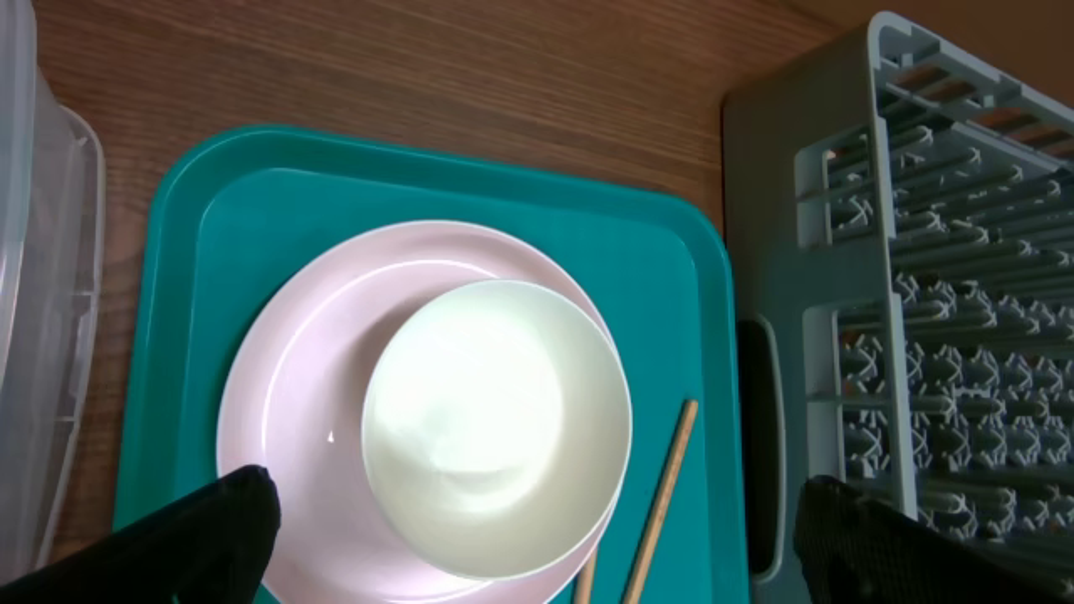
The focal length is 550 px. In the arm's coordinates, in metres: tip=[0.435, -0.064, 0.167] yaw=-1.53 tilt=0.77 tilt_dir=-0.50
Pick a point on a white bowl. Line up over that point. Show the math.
White bowl: pixel (497, 411)
Going straight down, the gripper lands at: (376, 441)
Offset right in the picture ~ 0.061 m
Offset up in the picture ~ 0.012 m
Picture right, in the arm's axes = (cos(yaw), sin(yaw)) = (cos(-1.53), sin(-1.53)) = (0.041, -0.999)
Picture up, in the arm's axes = (-sin(yaw), cos(yaw)) = (0.999, 0.041)
Move = offset right * picture right + offset up * picture up = 0.061 * (0.041, -0.999) + 0.012 * (0.999, 0.041) = (0.014, -0.060) m
Goal = tip + move = (0.435, -0.064) + (0.014, -0.060) = (0.449, -0.124) m
Length of the move = sqrt(0.014**2 + (-0.060)**2) = 0.062 m
Lined up to begin with (within 0.02 m)? 0.062 >= 0.02, so no
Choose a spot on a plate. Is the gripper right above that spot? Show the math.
Plate: pixel (333, 316)
Going straight down, the gripper lands at: (376, 441)
Offset right in the picture ~ -0.019 m
Offset up in the picture ~ 0.053 m
Picture right, in the arm's axes = (cos(yaw), sin(yaw)) = (cos(-1.53), sin(-1.53)) = (0.041, -0.999)
Picture up, in the arm's axes = (-sin(yaw), cos(yaw)) = (0.999, 0.041)
Move = offset right * picture right + offset up * picture up = -0.019 * (0.041, -0.999) + 0.053 * (0.999, 0.041) = (0.052, 0.021) m
Goal = tip + move = (0.435, -0.064) + (0.052, 0.021) = (0.487, -0.043) m
Length of the move = sqrt(0.052**2 + 0.021**2) = 0.056 m
Lined up (within 0.02 m)? 0.056 >= 0.02, so no
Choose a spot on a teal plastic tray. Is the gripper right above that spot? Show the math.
Teal plastic tray: pixel (274, 192)
Going straight down, the gripper lands at: (376, 441)
Offset right in the picture ~ -0.047 m
Offset up in the picture ~ 0.108 m
Picture right, in the arm's axes = (cos(yaw), sin(yaw)) = (cos(-1.53), sin(-1.53)) = (0.041, -0.999)
Picture up, in the arm's axes = (-sin(yaw), cos(yaw)) = (0.999, 0.041)
Move = offset right * picture right + offset up * picture up = -0.047 * (0.041, -0.999) + 0.108 * (0.999, 0.041) = (0.106, 0.051) m
Goal = tip + move = (0.435, -0.064) + (0.106, 0.051) = (0.541, -0.013) m
Length of the move = sqrt(0.106**2 + 0.051**2) = 0.118 m
Lined up (within 0.02 m)? 0.118 >= 0.02, so no
